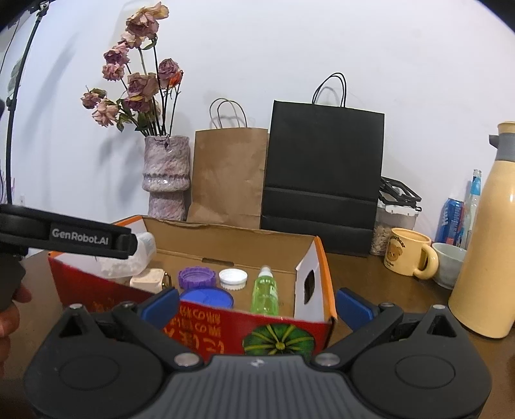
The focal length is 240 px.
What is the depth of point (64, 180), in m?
0.818
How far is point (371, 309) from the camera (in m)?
0.095
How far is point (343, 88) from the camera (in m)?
0.486
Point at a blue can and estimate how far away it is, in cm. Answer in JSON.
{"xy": [451, 219], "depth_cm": 49.8}
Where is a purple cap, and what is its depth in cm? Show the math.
Position in the image: (193, 277)
Endpoints: (178, 279), (215, 275)
Size in the image = √((215 − 178)² + (279 − 275)²) = 37 px
Physical size ≈ 5.3 cm
Depth = focal length × physical size ÷ size in the image = 240 × 5.3 ÷ 37 = 34.4 cm
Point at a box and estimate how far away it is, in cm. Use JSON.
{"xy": [295, 258], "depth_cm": 39.9}
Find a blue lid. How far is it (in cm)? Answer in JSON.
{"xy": [215, 297], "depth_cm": 29.1}
